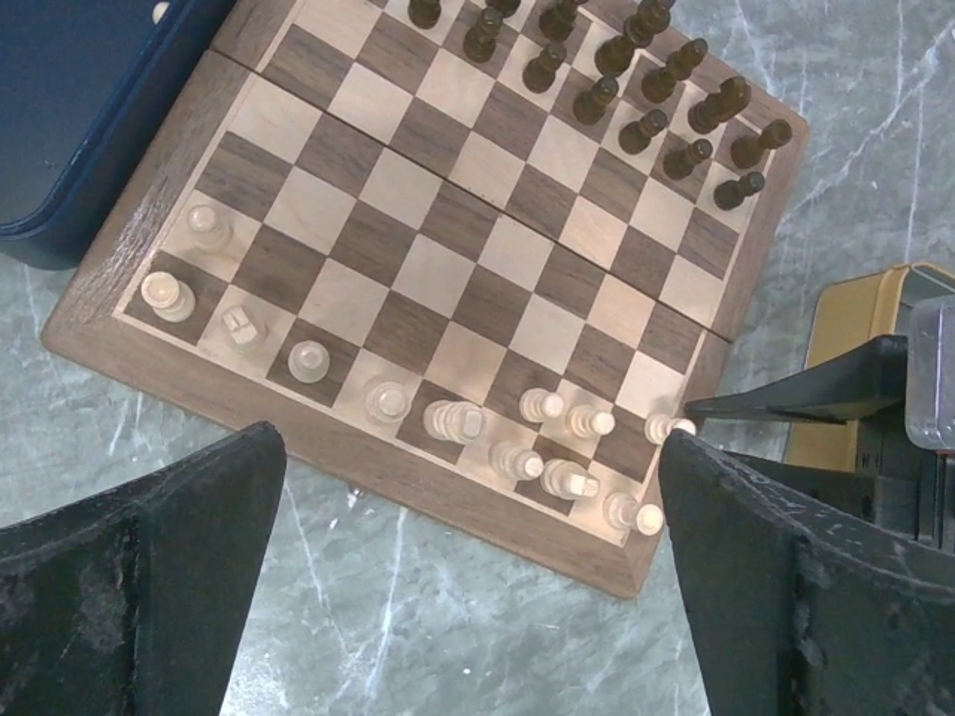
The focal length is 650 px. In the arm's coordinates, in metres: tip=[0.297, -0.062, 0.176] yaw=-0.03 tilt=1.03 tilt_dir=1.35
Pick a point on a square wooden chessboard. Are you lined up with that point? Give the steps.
Square wooden chessboard: at (490, 254)
Spot straight below the gripper: (386, 436)
Offset right in the picture: about 0.046 m
Offset up in the picture: about 0.086 m
Picture right, in the arm's axes = (cos(yaw), sin(yaw)) = (cos(-0.03), sin(-0.03)) = (1.000, -0.030)
Picture up, in the arm's axes = (-sin(yaw), cos(yaw)) = (0.030, 1.000)
Move = offset right * picture right + offset up * picture up = 0.046 * (1.000, -0.030) + 0.086 * (0.030, 1.000) = (0.049, 0.085) m
New position = tip + move = (0.297, -0.062) + (0.049, 0.085) = (0.346, 0.023) m
Distance to move = sqrt(0.049^2 + 0.085^2) = 0.098 m
Lined up (within 0.02 m)? 0.098 >= 0.02, so no
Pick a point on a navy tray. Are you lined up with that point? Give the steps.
Navy tray: at (24, 88)
Spot straight below the gripper: (386, 436)
Offset right in the picture: about -0.157 m
Offset up in the picture: about 0.147 m
Picture right, in the arm's axes = (cos(yaw), sin(yaw)) = (cos(-0.03), sin(-0.03)) = (1.000, -0.030)
Picture up, in the arm's axes = (-sin(yaw), cos(yaw)) = (0.030, 1.000)
Move = offset right * picture right + offset up * picture up = -0.157 * (1.000, -0.030) + 0.147 * (0.030, 1.000) = (-0.153, 0.152) m
New position = tip + move = (0.297, -0.062) + (-0.153, 0.152) = (0.144, 0.090) m
Distance to move = sqrt((-0.153)^2 + 0.152^2) = 0.216 m
Lined up (within 0.02 m)? 0.216 >= 0.02, so no
